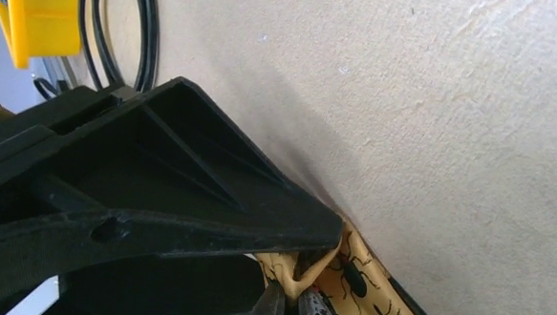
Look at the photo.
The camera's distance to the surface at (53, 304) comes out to 0.145 meters.
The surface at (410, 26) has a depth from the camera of 0.127 meters.
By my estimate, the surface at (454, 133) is 0.118 meters from the camera.
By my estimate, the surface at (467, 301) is 0.120 meters from the camera.
